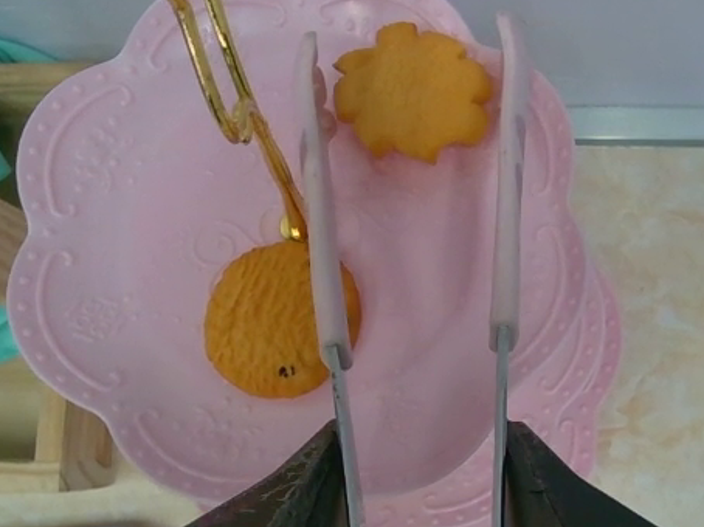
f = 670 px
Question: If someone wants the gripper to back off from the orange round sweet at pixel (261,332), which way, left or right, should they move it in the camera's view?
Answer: Right

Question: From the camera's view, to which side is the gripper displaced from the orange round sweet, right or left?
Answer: Right

